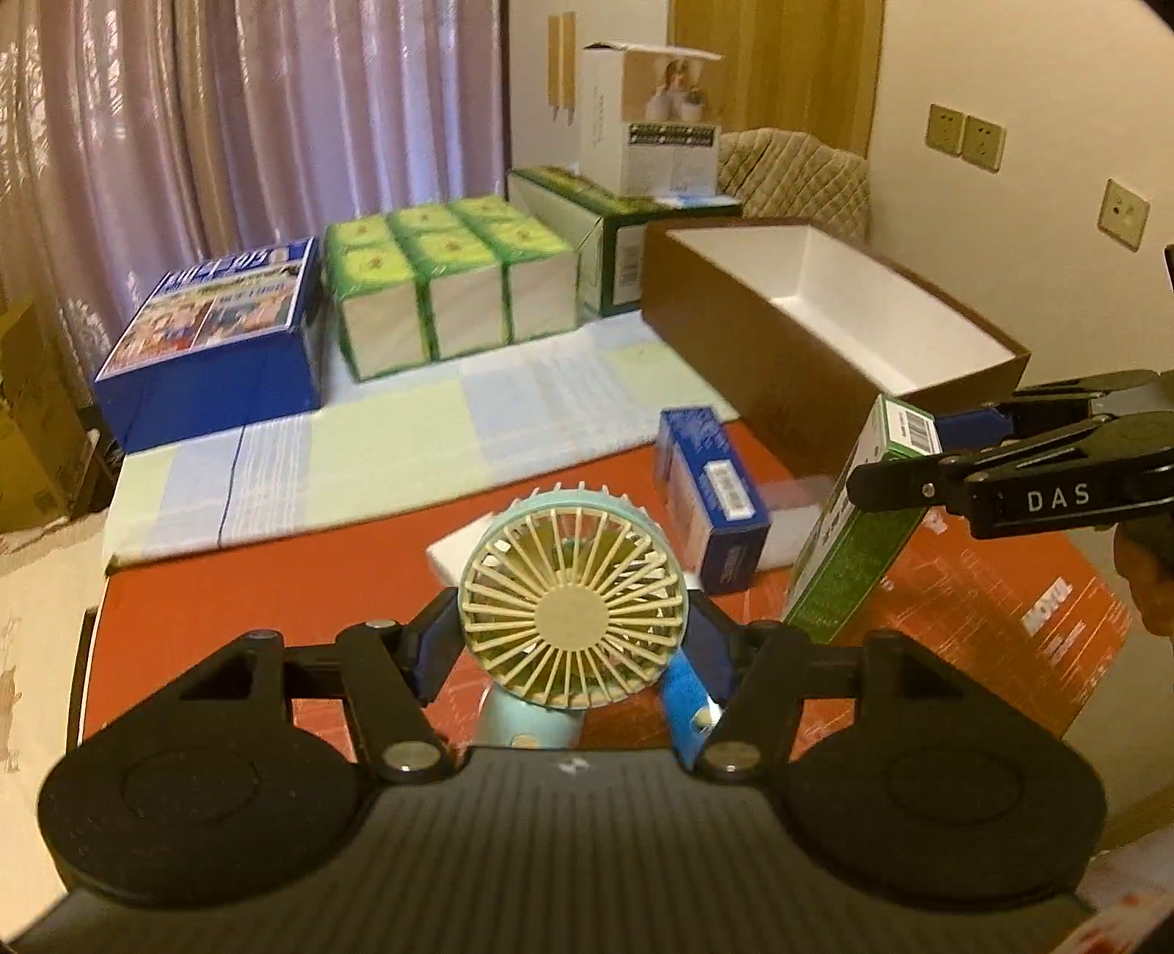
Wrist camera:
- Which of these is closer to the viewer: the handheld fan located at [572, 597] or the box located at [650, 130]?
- The closer one is the handheld fan.
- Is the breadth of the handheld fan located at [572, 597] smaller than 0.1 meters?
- yes
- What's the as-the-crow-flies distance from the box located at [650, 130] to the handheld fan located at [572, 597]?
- Around 56.9 centimeters.
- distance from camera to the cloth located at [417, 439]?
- Close to 45.1 centimeters.
